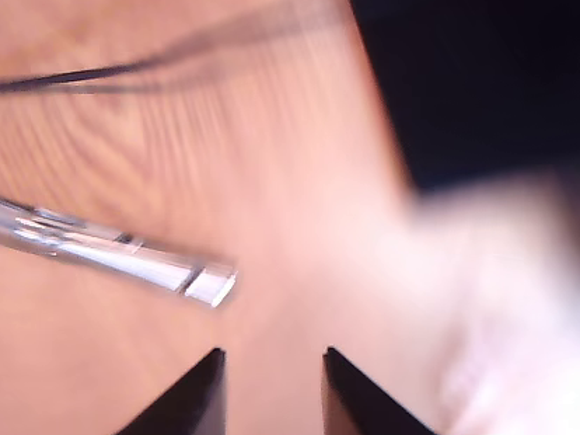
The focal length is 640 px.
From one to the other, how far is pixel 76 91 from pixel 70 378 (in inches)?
5.07

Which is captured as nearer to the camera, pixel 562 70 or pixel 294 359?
pixel 294 359

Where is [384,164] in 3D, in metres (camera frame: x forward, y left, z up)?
(0.341, -0.050, 0.028)

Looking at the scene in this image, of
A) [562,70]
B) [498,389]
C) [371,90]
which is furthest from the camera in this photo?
[562,70]

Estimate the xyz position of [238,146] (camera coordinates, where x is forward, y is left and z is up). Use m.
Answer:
(0.313, 0.025, 0.035)

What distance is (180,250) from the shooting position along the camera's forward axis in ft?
0.941

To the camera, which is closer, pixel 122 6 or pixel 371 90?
pixel 122 6

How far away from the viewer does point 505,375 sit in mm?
326

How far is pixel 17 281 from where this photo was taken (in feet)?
0.841

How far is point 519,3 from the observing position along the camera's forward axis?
403 millimetres

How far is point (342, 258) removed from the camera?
0.316 metres

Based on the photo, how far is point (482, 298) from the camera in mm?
340

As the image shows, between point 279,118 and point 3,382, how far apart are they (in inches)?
6.96

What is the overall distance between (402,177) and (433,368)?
10.0 cm

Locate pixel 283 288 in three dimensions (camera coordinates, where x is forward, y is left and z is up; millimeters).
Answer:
(300, 3, -34)

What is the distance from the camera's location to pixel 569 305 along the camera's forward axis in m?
0.359

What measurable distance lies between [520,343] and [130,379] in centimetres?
20.3

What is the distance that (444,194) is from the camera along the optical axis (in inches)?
13.69

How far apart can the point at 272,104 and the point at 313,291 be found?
0.098 meters

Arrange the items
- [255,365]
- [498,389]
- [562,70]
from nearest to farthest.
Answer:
[255,365]
[498,389]
[562,70]

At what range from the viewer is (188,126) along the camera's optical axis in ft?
1.003

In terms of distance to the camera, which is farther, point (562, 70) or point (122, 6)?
point (562, 70)

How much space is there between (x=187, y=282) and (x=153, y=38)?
123 mm
